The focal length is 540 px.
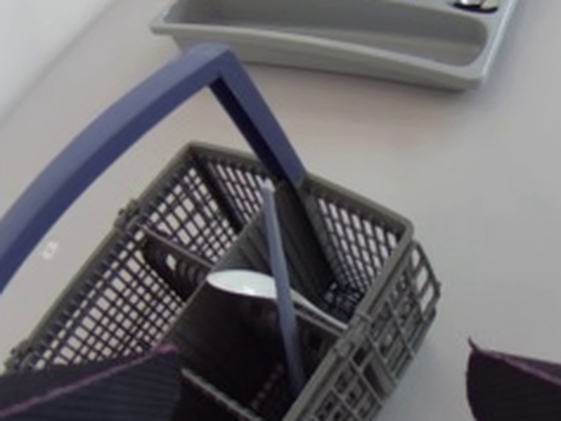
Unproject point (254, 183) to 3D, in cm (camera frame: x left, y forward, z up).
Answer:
(1.5, 30.4, 1.5)

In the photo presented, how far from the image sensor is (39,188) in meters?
0.165

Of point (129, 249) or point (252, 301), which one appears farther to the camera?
point (129, 249)

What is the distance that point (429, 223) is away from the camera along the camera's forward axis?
368 millimetres

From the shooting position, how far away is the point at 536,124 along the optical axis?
39.1 centimetres

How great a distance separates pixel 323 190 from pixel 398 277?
2.41 inches

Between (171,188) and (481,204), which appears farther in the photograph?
(481,204)

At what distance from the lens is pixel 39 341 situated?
0.866ft

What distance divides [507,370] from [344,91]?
0.419m

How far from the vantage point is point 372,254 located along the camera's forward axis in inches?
10.91

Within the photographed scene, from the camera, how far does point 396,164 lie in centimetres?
40.9

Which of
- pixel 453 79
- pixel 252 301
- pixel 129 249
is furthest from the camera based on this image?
pixel 453 79

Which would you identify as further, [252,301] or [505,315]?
[505,315]

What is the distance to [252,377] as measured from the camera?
307 mm

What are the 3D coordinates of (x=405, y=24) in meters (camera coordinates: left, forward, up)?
(-0.118, 0.483, 0.179)

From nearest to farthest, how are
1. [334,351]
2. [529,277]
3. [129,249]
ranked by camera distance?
[334,351] < [129,249] < [529,277]

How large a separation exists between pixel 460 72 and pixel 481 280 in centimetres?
17.3

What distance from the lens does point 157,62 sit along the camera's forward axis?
0.613 meters

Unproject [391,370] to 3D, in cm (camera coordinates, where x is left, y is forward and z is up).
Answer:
(-5.6, 25.9, -8.1)

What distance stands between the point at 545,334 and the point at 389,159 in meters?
0.184

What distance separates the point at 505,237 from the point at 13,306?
1.385ft

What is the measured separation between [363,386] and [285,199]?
3.95 inches

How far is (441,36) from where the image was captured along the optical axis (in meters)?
0.470
